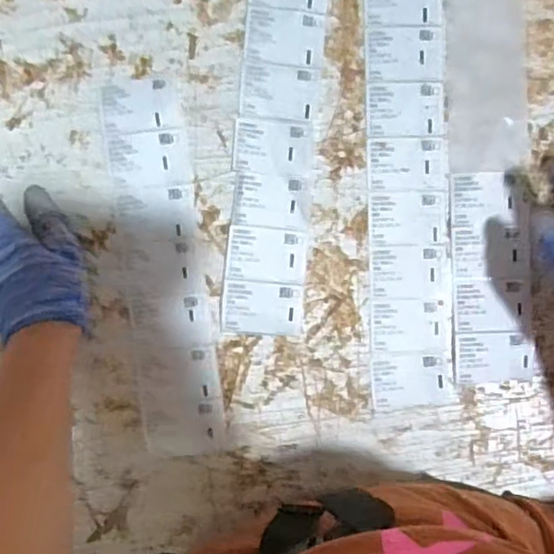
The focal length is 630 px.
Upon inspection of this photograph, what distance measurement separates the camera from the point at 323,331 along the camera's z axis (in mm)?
488

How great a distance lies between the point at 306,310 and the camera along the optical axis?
0.488 meters

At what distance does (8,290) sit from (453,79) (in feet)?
1.175

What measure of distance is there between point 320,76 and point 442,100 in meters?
0.095

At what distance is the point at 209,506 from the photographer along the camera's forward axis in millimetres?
488

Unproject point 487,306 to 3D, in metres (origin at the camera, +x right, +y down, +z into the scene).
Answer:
(0.163, 0.022, 0.475)

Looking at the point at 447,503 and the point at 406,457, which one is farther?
the point at 406,457

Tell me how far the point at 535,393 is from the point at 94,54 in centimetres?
42.4

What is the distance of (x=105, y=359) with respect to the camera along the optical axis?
1.631 ft

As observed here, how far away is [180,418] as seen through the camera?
0.488 meters

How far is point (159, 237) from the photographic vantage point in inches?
19.49

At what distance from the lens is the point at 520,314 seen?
475 millimetres

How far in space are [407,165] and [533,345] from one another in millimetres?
169

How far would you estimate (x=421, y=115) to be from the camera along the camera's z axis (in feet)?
1.593

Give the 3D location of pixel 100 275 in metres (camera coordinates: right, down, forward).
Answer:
(-0.132, 0.000, 0.499)

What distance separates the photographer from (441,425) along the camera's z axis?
18.82 inches

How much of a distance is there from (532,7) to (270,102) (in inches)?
8.53

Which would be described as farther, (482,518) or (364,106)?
(364,106)

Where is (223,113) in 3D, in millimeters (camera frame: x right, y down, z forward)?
(-39, -123, 497)

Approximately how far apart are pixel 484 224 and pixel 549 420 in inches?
6.40

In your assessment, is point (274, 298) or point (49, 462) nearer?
point (49, 462)
